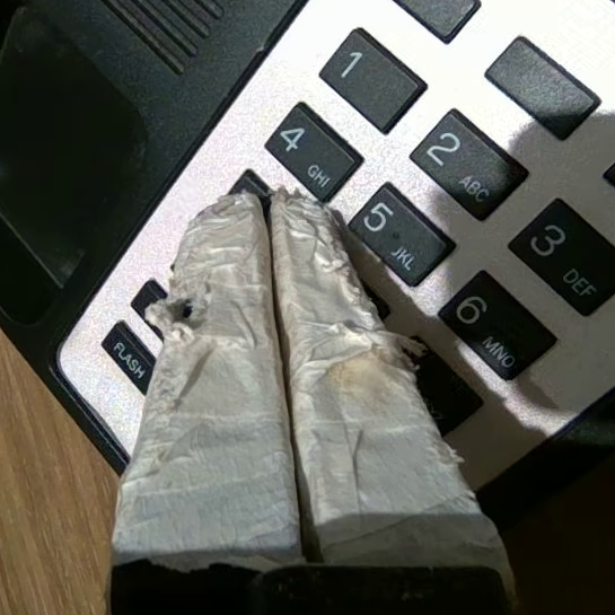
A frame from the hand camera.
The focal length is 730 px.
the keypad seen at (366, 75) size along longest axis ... 1.5 cm
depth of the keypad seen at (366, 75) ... 11.6 cm
